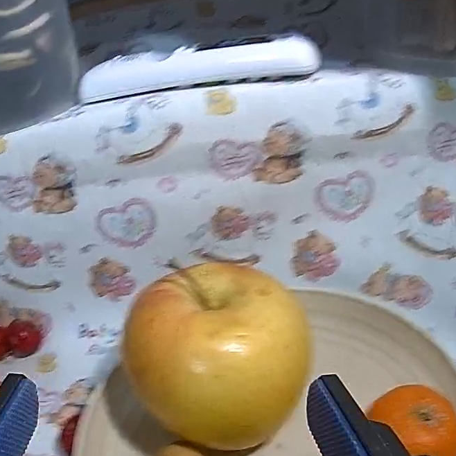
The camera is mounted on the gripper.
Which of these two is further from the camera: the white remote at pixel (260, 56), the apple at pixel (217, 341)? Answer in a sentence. Depth comparison of the white remote at pixel (260, 56) and the apple at pixel (217, 341): the farther is the white remote.
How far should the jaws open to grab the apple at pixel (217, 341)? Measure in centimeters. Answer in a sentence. In reality, the apple at pixel (217, 341) is 8.2 centimeters wide.
